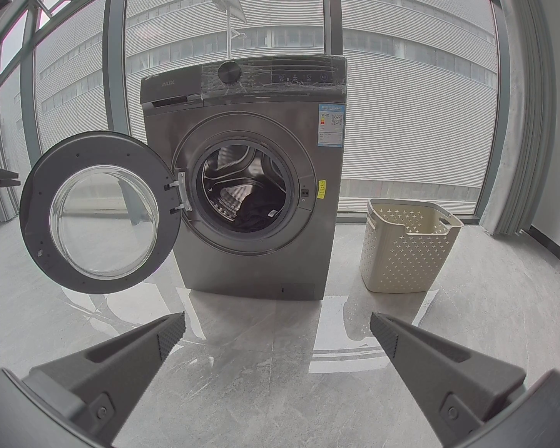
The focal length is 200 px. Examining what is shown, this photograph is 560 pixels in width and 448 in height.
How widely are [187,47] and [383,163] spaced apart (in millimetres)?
1498

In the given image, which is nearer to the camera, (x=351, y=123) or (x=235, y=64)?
(x=235, y=64)

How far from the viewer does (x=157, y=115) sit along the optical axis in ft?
1.56

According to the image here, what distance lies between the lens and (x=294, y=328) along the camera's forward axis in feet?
2.22

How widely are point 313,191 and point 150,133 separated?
1.717 ft

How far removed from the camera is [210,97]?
1.464ft

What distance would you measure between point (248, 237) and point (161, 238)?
27.5 cm

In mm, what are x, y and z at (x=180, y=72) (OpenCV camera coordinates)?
(-267, -405, 417)

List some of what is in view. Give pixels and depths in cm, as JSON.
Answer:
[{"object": "machine", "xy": [248, 112], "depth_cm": 46.8}, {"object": "basket", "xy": [406, 245], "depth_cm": 67.4}]

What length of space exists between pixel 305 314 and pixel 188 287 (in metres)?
0.51

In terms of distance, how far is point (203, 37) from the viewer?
89.4 centimetres

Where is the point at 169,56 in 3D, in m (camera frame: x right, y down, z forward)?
(-0.723, -1.099, 0.943)

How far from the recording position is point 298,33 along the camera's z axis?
89.1 cm

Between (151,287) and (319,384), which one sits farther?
(151,287)

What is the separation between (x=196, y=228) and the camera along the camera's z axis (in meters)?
0.66

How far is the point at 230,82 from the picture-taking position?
0.42m

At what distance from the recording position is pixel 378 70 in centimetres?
91.7

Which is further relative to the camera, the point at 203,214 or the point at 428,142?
the point at 428,142
